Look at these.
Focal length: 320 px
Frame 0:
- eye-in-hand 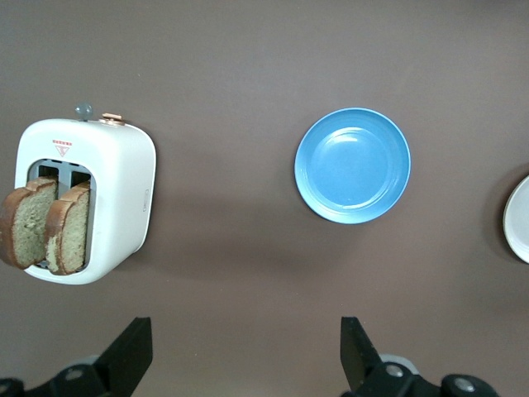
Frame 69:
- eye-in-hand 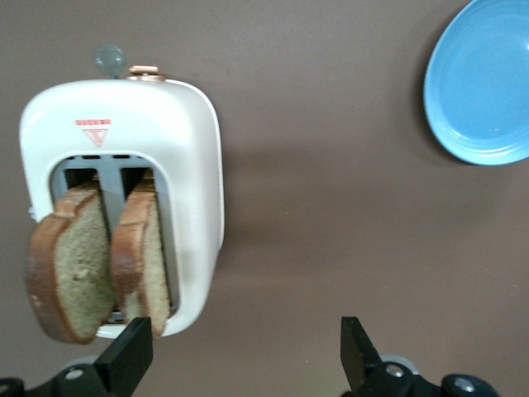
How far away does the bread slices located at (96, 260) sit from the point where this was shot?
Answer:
24.8 cm
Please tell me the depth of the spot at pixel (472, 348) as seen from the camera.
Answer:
52.4 cm
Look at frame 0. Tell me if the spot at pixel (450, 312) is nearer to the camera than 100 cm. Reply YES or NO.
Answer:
YES
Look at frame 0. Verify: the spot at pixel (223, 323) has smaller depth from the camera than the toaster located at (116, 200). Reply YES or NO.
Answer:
NO
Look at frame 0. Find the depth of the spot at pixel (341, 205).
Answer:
58.1 cm
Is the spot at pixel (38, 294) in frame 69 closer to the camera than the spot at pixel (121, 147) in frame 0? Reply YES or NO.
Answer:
YES
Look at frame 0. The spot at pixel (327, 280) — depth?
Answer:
61.7 cm
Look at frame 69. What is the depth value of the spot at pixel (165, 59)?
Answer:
36.3 cm
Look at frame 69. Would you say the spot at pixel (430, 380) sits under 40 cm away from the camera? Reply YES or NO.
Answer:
NO
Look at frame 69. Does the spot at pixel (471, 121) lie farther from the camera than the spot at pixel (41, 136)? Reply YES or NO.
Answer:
YES
